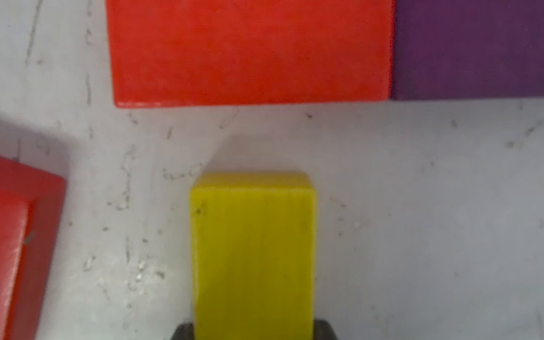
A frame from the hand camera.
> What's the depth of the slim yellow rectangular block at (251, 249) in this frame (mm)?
The depth is 81 mm.
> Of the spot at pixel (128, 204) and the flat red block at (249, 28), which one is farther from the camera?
The spot at pixel (128, 204) lies farther out.
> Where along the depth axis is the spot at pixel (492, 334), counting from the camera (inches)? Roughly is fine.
Approximately 4 in.
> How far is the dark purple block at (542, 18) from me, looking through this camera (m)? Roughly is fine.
Looks like 0.07 m.
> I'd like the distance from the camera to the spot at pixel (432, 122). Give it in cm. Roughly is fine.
Around 9 cm.
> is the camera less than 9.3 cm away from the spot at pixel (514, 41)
Yes
